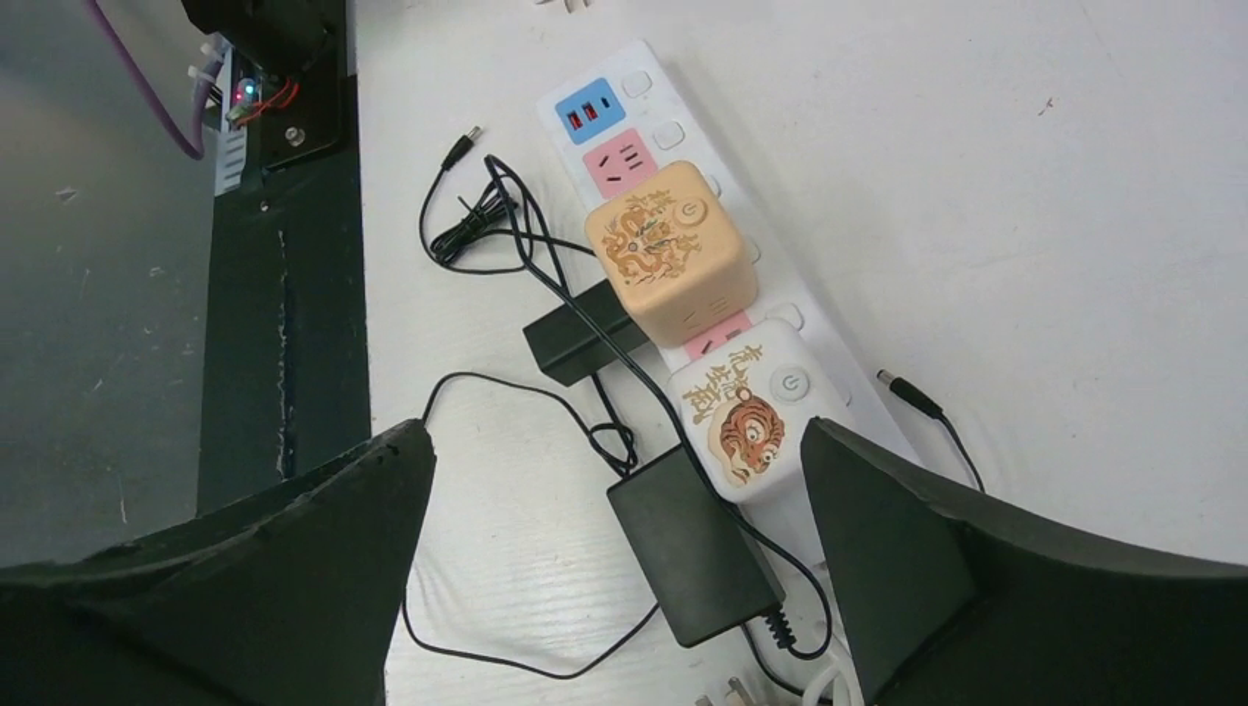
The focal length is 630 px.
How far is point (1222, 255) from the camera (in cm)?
28.7
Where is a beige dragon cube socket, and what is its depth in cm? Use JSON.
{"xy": [664, 236], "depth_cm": 26.6}
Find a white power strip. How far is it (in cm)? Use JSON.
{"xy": [621, 125], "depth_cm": 36.0}
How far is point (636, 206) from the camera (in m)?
0.27
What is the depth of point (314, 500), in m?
0.09
